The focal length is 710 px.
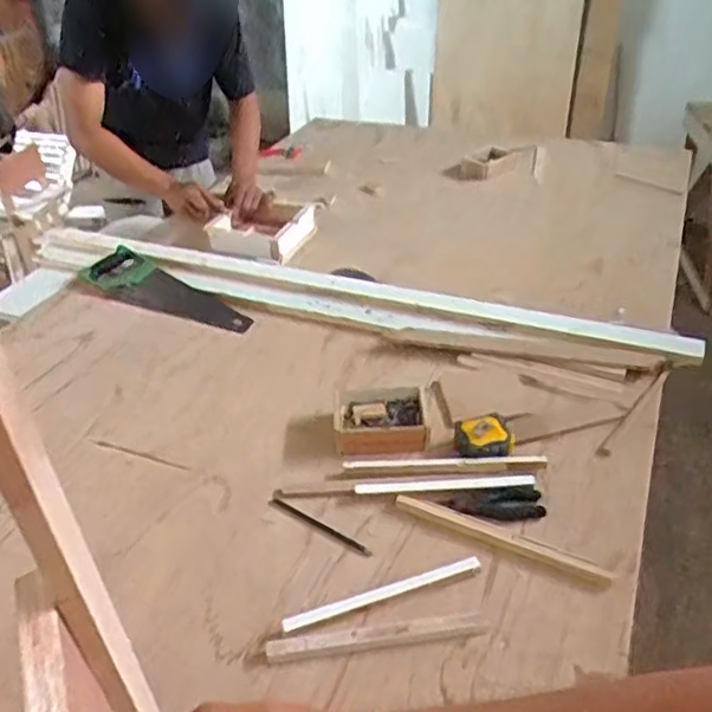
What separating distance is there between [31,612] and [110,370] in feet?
3.512

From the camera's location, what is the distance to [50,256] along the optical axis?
5.392 feet

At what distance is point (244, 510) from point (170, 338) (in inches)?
18.68

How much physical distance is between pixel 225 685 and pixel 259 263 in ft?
3.030

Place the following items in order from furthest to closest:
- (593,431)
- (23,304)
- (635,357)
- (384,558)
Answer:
1. (23,304)
2. (635,357)
3. (593,431)
4. (384,558)

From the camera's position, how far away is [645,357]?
1.195 meters

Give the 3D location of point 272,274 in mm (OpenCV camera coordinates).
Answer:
(-173, -168, 1471)

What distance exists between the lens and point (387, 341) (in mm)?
1277

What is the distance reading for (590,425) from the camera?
3.577 feet

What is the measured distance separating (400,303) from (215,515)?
55.9 centimetres

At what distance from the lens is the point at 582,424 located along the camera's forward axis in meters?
1.093

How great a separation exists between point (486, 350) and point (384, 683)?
616 millimetres

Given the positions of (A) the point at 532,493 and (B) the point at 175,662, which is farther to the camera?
(A) the point at 532,493

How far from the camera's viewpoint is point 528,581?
0.862m

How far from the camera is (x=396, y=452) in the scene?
3.379 ft

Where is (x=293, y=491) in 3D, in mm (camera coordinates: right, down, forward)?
(-88, 193, 1012)

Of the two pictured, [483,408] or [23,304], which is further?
[23,304]

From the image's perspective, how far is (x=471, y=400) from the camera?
45.19 inches

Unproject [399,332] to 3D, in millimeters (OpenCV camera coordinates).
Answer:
(79, -42, 1300)

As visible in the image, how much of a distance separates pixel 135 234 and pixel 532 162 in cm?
103.2

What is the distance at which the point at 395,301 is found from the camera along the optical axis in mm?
1348

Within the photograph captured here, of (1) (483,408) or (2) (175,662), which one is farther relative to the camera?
(1) (483,408)

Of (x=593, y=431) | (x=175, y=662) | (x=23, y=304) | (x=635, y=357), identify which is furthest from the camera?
(x=23, y=304)
